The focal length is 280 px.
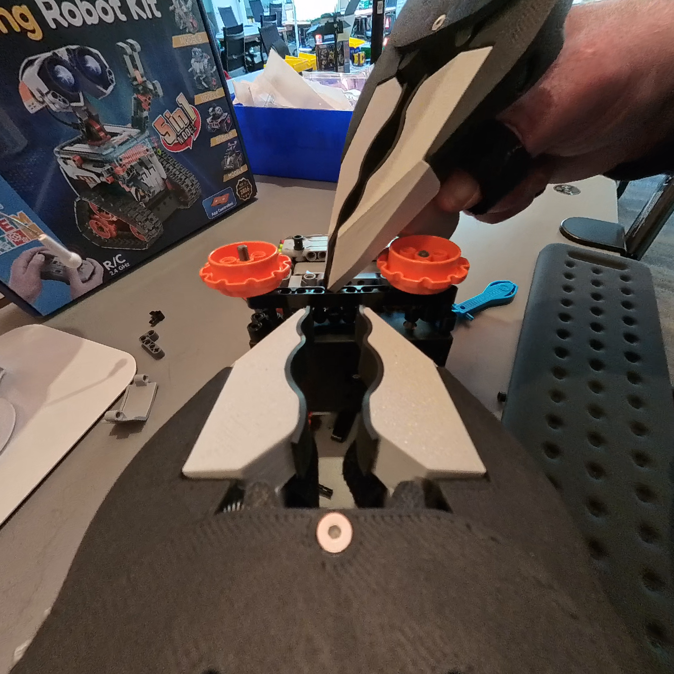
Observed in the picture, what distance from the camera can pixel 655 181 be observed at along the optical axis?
93.93 inches

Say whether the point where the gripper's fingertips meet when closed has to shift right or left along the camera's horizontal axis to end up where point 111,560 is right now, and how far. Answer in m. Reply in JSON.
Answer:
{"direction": "left", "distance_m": 0.039}

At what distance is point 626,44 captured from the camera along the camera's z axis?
0.344ft

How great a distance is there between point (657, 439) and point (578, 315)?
0.353 feet

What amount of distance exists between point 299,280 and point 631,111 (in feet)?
0.52

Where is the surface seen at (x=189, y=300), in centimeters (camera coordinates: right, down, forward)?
(-16.2, -4.0, 30.9)

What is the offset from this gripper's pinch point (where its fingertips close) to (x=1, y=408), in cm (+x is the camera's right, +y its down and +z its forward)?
(-26.7, 7.2, 7.3)

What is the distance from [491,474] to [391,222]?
3.81 inches

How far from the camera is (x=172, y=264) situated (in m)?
0.35

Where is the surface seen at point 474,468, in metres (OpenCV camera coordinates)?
(0.031, 0.029, 0.063)

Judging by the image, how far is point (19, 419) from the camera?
0.733ft

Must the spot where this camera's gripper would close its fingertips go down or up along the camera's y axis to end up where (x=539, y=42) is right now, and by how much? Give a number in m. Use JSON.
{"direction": "up", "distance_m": 0.077}

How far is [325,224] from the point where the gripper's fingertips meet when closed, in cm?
28.5

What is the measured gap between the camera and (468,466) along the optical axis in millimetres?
64

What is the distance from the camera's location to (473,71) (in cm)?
9.9

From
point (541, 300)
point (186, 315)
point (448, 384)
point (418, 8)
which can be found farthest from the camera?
point (186, 315)

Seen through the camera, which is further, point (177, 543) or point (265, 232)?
point (265, 232)

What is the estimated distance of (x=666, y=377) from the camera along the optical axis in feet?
0.68

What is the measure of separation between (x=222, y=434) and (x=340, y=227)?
10.3cm

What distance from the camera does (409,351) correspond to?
0.326ft

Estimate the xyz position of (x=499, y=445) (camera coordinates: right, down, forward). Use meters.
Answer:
(0.039, 0.026, 0.068)

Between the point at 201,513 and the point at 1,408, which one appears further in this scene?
the point at 1,408

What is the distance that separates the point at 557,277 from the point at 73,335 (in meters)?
0.48

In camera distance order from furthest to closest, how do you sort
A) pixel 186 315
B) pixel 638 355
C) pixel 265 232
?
pixel 265 232
pixel 186 315
pixel 638 355

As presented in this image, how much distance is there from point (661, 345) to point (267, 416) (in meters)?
0.32

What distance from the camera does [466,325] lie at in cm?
27.1

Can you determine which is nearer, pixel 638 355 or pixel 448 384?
pixel 448 384
